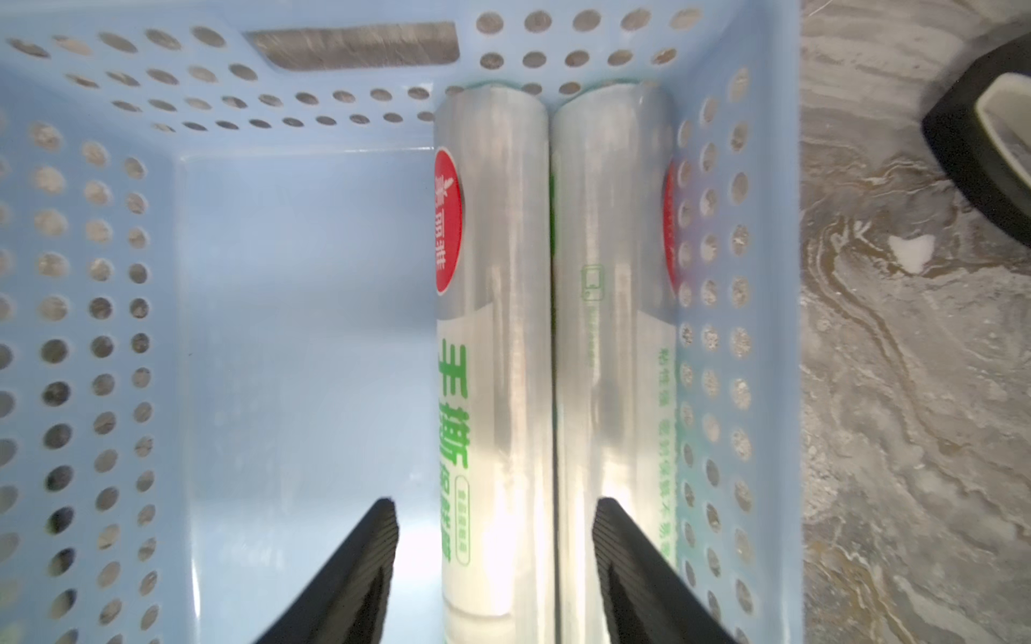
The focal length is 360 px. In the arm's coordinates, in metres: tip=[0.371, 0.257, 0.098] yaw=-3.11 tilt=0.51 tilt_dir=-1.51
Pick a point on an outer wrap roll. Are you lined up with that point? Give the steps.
Outer wrap roll: pixel (608, 334)
Spot straight below the gripper: (505, 466)
Gap right in the picture ≈ 0.037 m
Gap up in the picture ≈ 0.046 m
Picture right, in the arm's axes = (cos(yaw), sin(yaw)) = (cos(-3.11), sin(-3.11)) = (-1.000, -0.032)
Picture up, in the arm's axes = (-sin(yaw), cos(yaw)) = (0.032, -1.000)
Move = gap right × picture right + gap up × picture up = 0.037 × (-1.000, -0.032) + 0.046 × (0.032, -1.000) = (-0.036, -0.047) m
New position = tip + move = (0.371, 0.257) + (-0.036, -0.047) = (0.335, 0.210) m
Distance to move = √((-0.036)² + (-0.047)²) = 0.059 m
Lined up (within 0.02 m)? 0.059 ≥ 0.02, so no
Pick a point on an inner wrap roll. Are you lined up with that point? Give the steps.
Inner wrap roll: pixel (489, 334)
Spot straight below the gripper: (505, 466)
Gap right in the picture ≈ -0.007 m
Gap up in the picture ≈ 0.045 m
Picture right, in the arm's axes = (cos(yaw), sin(yaw)) = (cos(-3.11), sin(-3.11)) = (-1.000, -0.032)
Picture up, in the arm's axes = (-sin(yaw), cos(yaw)) = (0.032, -1.000)
Move = gap right × picture right + gap up × picture up = -0.007 × (-1.000, -0.032) + 0.045 × (0.032, -1.000) = (0.008, -0.045) m
New position = tip + move = (0.371, 0.257) + (0.008, -0.045) = (0.379, 0.212) m
Distance to move = √(0.008² + (-0.045)²) = 0.046 m
Lined up (within 0.02 m)? 0.046 ≥ 0.02, so no
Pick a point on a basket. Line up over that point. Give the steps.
Basket: pixel (100, 280)
Spot straight below the gripper: (505, 466)
Gap right in the picture ≈ -0.170 m
Gap up in the picture ≈ 0.064 m
Picture right, in the arm's axes = (cos(yaw), sin(yaw)) = (cos(-3.11), sin(-3.11)) = (-1.000, -0.032)
Picture up, in the arm's axes = (-sin(yaw), cos(yaw)) = (0.032, -1.000)
Move = gap right × picture right + gap up × picture up = -0.170 × (-1.000, -0.032) + 0.064 × (0.032, -1.000) = (0.172, -0.059) m
New position = tip + move = (0.371, 0.257) + (0.172, -0.059) = (0.543, 0.198) m
Distance to move = √(0.172² + (-0.059)²) = 0.182 m
Lined up before moving (within 0.02 m)? 0.182 ≥ 0.02, so no
